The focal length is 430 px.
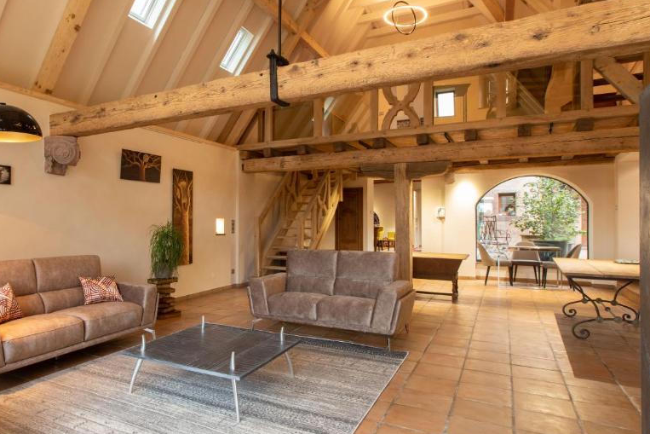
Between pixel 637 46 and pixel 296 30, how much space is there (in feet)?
17.2

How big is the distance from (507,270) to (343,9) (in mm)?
7077

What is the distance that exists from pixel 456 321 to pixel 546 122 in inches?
115

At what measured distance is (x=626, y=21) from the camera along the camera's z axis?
2475 millimetres

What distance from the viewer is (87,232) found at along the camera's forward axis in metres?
5.07

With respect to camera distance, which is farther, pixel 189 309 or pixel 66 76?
pixel 189 309

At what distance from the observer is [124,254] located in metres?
5.66

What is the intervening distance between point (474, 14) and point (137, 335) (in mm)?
8637

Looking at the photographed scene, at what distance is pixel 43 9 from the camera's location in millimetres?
3846

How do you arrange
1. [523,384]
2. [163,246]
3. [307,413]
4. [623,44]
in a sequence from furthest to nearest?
[163,246], [523,384], [307,413], [623,44]

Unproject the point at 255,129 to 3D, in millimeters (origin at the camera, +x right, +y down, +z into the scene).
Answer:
(-1391, -1734, 8189)

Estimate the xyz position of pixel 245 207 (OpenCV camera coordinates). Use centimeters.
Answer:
(-161, -20, 845)

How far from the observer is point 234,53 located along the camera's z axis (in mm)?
6411

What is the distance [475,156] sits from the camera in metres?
6.84

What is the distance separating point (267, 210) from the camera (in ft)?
28.9

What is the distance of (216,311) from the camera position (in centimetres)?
607

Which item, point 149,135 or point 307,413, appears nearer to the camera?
point 307,413

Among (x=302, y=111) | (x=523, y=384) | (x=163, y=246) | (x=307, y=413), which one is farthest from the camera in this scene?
(x=302, y=111)

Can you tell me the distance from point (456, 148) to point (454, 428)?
477 cm

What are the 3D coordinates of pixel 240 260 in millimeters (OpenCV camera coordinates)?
(-1665, 836, 8245)

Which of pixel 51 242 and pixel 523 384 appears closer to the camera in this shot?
pixel 523 384

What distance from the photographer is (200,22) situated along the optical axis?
5.33 m

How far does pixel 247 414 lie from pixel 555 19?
3148mm
